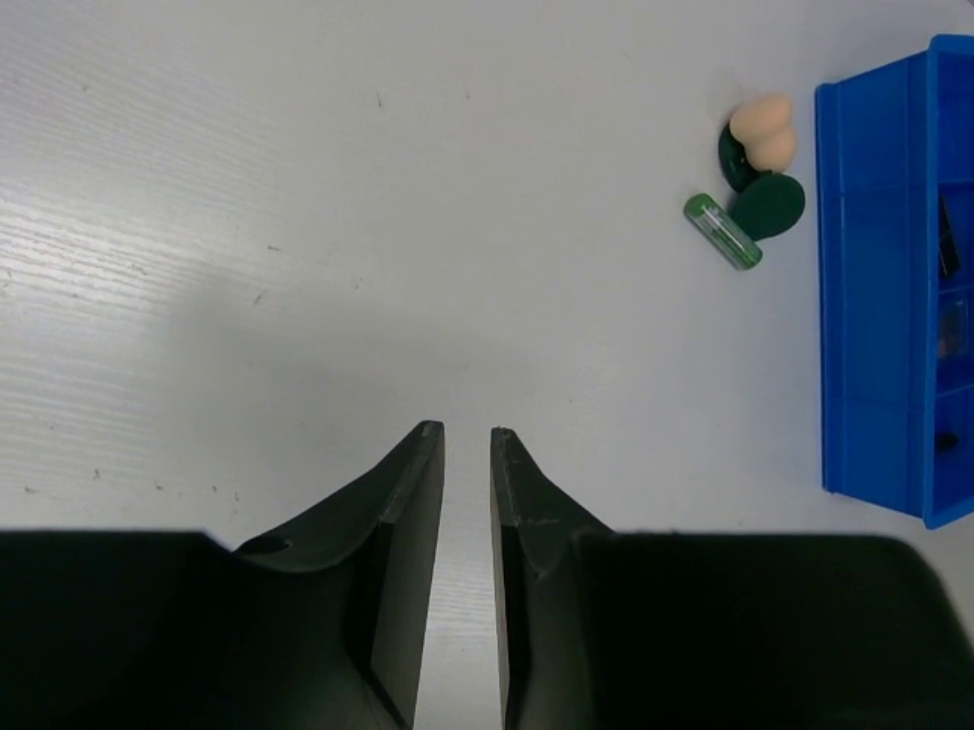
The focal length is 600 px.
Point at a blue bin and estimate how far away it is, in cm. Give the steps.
Pixel: (894, 125)
Edges: (894, 63), (894, 508)
Apparent size = 508 - 63 = 445 px
True size ~ 32.3 cm
Distance = focal length * true size / apparent size = 600 * 32.3 / 445 = 43.6 cm
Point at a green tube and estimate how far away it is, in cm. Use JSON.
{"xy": [702, 209], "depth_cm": 40.2}
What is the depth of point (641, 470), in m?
0.418
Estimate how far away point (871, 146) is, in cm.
42.8
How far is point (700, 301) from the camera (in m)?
0.428
